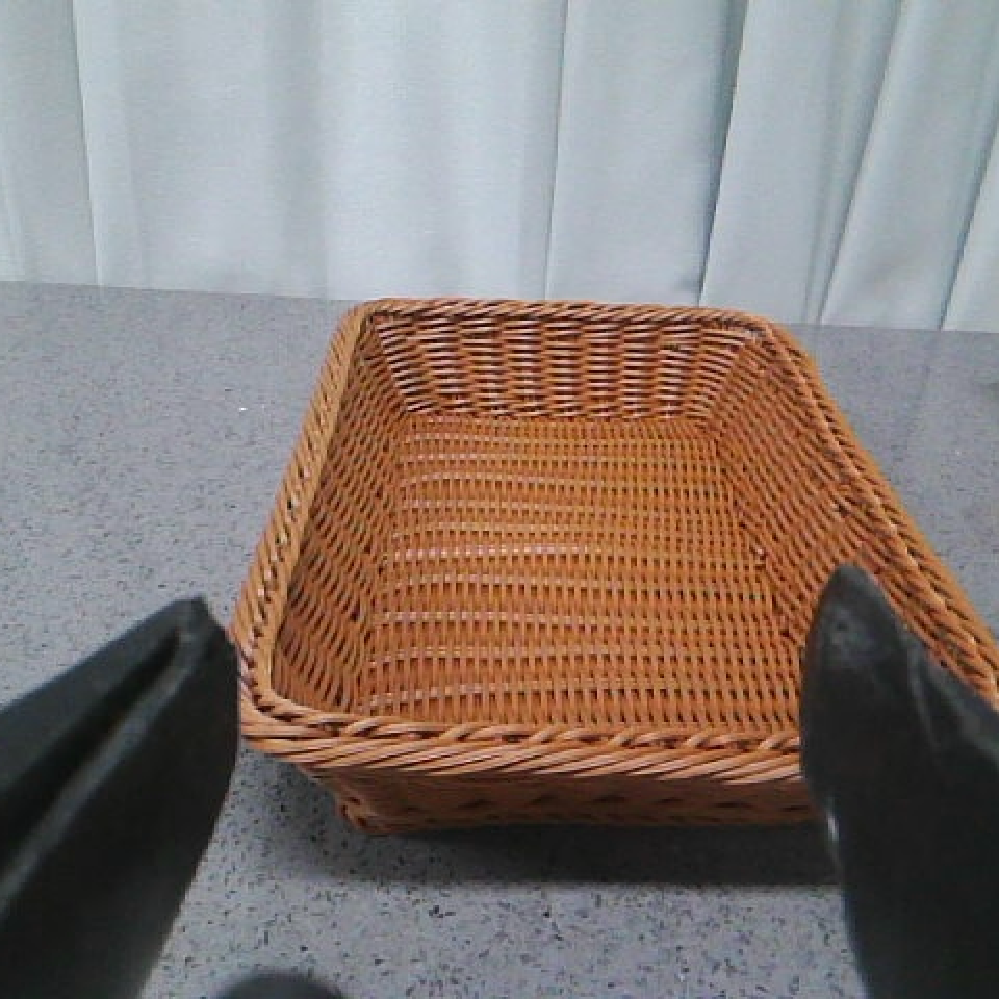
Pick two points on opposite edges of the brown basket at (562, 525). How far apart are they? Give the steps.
Physical size ≈ 24.3 cm
Edges: (251, 568), (931, 553)
Size in pixels = √((931 - 251)² + (568 - 553)²) = 680 px
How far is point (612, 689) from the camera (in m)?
0.38
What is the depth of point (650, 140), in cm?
68.9
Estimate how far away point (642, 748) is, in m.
0.28
